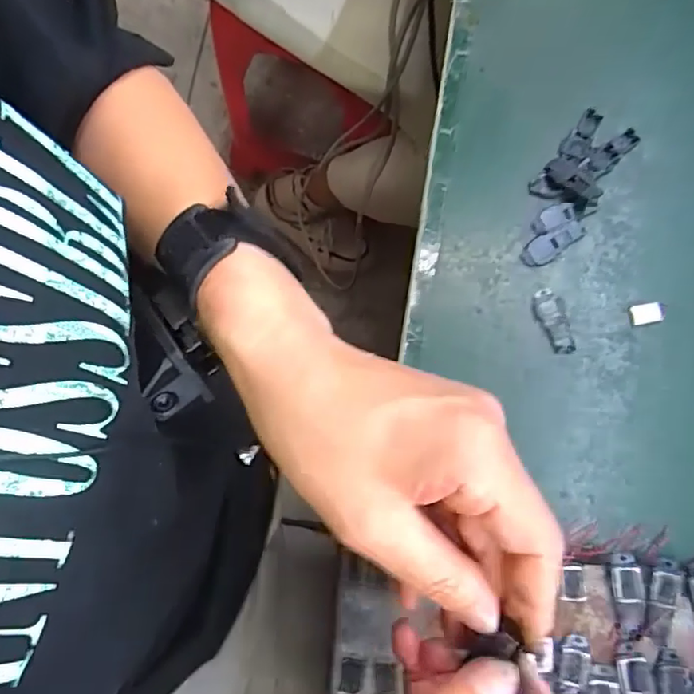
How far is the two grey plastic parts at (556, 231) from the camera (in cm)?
34.8
